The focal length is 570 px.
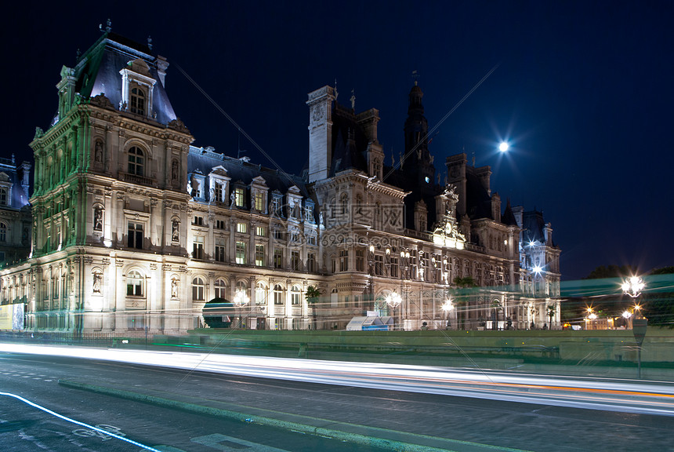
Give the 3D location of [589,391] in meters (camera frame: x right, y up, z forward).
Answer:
(5.54, -3.63, 12.58)

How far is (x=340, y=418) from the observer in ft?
34.1

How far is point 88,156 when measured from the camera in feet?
143

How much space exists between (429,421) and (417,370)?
25.9 ft

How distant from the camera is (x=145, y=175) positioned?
47250mm

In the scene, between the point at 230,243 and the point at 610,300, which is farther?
the point at 610,300

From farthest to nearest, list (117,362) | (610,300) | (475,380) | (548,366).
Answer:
(610,300) → (117,362) → (548,366) → (475,380)

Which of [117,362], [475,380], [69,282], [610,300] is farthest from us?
[610,300]

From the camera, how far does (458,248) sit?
78.1 m

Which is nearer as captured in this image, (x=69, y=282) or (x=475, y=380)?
(x=475, y=380)

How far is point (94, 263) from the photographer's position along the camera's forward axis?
42.8 m

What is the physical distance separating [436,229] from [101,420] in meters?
66.3

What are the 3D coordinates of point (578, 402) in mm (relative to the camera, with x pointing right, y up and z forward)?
(4865, -3556, 11555)

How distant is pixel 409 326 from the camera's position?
2586 inches

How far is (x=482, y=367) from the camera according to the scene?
21250 millimetres

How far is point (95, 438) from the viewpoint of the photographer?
9.12 m

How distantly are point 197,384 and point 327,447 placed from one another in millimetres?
8293

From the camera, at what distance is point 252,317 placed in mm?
52656

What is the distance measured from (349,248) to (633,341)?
3887 cm

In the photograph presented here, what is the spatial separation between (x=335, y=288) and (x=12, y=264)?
106 ft

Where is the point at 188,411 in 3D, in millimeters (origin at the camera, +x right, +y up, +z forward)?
(-2970, -3707, 11484)

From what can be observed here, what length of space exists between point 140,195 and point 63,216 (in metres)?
6.30

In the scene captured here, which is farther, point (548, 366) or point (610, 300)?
point (610, 300)
